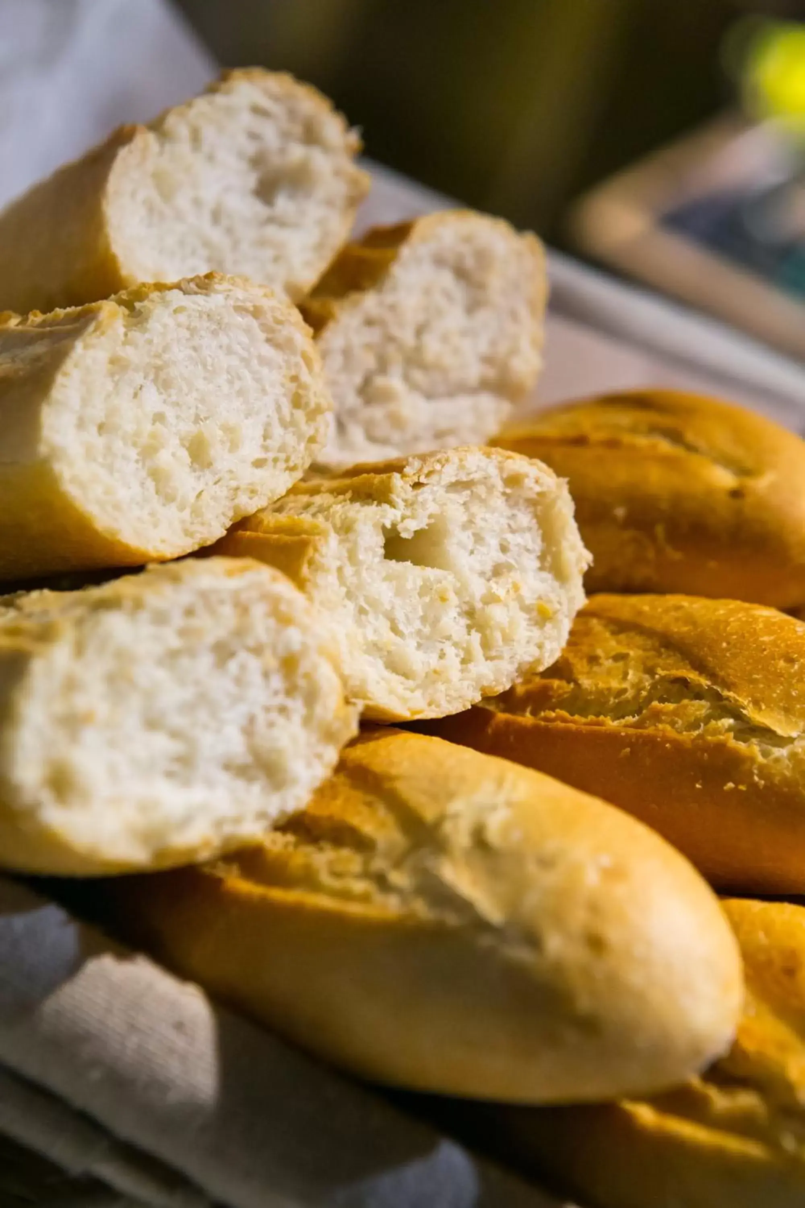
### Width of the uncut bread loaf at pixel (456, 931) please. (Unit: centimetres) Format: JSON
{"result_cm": 6.6}

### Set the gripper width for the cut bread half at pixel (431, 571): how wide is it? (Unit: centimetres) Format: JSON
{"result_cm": 6.1}

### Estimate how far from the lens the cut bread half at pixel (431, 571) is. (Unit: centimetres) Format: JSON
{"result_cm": 37.5}

